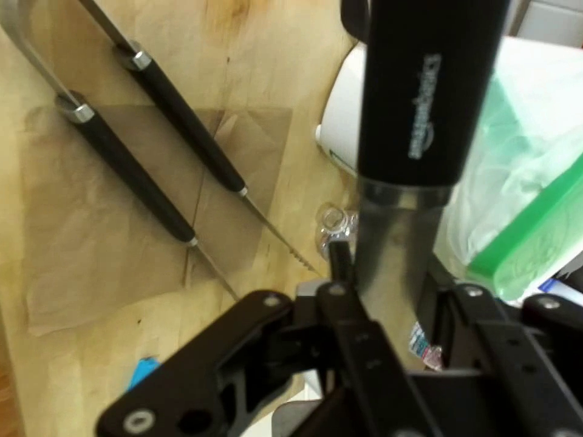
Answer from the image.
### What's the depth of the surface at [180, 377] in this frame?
The estimated depth of the surface at [180, 377] from the camera is 9.0 cm.

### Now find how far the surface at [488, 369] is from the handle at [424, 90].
The segment joining the handle at [424, 90] and the surface at [488, 369] has a length of 6.4 cm.

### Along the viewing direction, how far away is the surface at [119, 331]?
Along the camera's viewing axis, the surface at [119, 331] is 37.7 cm out.

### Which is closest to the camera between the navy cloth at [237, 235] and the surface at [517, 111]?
I don't see any navy cloth in this image.

